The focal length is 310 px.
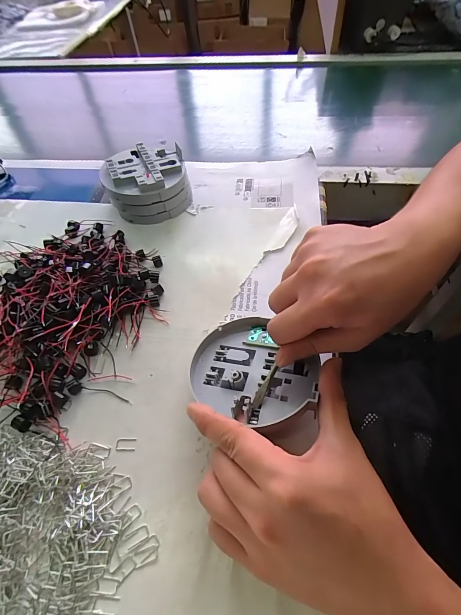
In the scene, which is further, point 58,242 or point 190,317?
point 58,242

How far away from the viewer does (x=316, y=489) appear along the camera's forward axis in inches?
6.51

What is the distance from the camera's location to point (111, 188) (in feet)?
1.170

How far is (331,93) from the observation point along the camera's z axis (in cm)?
71.4

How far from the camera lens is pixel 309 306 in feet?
0.673

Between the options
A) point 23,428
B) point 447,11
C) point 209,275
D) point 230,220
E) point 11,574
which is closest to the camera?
point 11,574

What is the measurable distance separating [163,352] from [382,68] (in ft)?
2.659

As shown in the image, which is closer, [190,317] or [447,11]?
[190,317]

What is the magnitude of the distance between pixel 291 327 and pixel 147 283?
0.598 ft

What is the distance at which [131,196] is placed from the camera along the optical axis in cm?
35.7

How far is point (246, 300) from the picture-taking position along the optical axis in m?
0.324

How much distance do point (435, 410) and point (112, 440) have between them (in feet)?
1.074

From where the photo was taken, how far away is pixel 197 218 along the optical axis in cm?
39.8

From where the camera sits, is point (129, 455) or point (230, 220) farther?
point (230, 220)

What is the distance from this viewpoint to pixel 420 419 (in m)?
0.335

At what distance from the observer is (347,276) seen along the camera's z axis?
20.4 cm

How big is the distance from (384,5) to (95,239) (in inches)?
31.02

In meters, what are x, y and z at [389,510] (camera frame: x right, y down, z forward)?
(0.092, 0.117, 0.178)

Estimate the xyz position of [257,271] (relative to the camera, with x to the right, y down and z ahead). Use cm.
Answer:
(3.0, -4.0, 34.4)

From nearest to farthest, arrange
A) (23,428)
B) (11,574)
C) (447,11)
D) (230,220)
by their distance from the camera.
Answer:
1. (11,574)
2. (23,428)
3. (230,220)
4. (447,11)

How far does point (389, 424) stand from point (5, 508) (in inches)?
14.12

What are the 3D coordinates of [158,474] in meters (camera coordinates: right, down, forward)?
(-0.055, 0.127, 0.236)

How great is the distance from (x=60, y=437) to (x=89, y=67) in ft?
2.799
